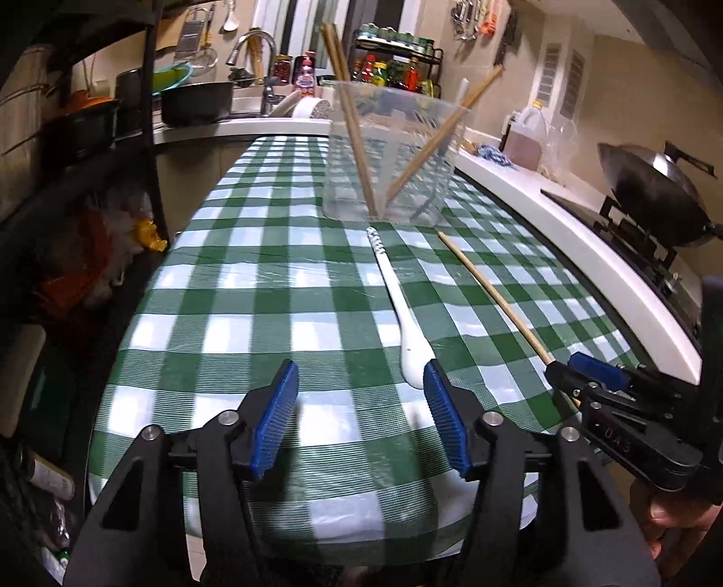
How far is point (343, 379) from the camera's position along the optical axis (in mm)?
154

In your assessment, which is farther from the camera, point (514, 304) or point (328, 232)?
point (328, 232)

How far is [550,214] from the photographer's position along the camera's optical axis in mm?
339

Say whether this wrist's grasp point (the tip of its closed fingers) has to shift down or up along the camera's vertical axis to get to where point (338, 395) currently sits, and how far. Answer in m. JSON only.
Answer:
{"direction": "down", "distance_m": 0.021}

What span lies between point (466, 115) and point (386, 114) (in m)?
0.090

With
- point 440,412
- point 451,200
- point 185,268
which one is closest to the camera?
point 440,412

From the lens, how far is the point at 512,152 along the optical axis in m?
0.731

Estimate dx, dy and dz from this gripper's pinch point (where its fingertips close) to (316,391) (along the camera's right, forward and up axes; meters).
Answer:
(-0.025, 0.015, -0.019)

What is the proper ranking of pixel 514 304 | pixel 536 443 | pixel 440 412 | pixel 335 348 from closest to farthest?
1. pixel 536 443
2. pixel 440 412
3. pixel 335 348
4. pixel 514 304

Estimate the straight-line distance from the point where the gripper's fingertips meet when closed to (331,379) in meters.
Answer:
0.031

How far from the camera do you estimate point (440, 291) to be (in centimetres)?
22.7

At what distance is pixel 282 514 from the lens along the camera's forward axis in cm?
9.0

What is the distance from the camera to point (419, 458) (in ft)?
0.395

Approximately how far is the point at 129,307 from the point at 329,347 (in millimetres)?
689

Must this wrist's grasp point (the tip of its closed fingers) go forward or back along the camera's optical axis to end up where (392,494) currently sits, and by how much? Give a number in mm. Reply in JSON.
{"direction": "back", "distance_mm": 26}

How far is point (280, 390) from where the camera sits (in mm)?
94

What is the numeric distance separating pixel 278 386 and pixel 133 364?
0.117 m

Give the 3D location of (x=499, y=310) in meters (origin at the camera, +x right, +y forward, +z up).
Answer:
(0.122, 0.226, -0.015)

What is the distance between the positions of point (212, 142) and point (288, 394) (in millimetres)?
780

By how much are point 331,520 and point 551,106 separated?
1162 millimetres

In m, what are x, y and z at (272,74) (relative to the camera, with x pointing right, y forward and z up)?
(-0.375, 0.850, 0.921)

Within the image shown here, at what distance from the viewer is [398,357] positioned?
173 millimetres

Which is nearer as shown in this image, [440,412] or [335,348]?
[440,412]

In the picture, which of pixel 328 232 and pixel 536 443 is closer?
pixel 536 443

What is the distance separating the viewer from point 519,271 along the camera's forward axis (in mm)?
285

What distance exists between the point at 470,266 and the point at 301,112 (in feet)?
2.528

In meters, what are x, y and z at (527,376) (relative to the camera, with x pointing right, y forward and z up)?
(0.121, 0.172, -0.061)
